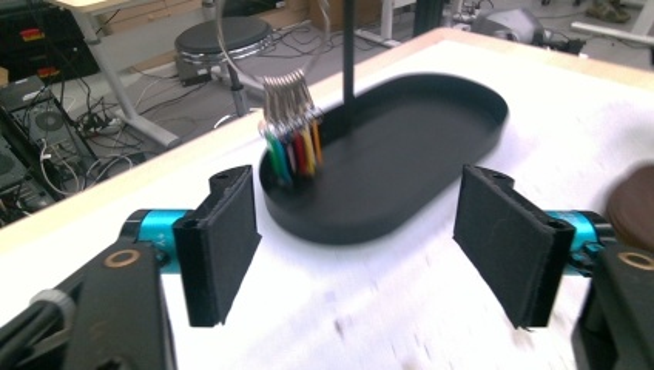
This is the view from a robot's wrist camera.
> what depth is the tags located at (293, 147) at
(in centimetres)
In this image, the depth of the tags located at (293, 147) is roughly 30.7 cm.
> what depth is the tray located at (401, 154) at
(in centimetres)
In this image, the depth of the tray located at (401, 154) is roughly 35.9 cm.
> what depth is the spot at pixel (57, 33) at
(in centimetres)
In this image, the depth of the spot at pixel (57, 33) is roughly 197.9 cm.
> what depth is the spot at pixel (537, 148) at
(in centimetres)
In this image, the depth of the spot at pixel (537, 148) is roughly 35.4 cm.
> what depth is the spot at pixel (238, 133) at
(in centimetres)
In this image, the depth of the spot at pixel (238, 133) is roughly 44.1 cm.
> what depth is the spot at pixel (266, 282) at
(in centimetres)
In this image, the depth of the spot at pixel (266, 282) is roughly 25.6 cm.
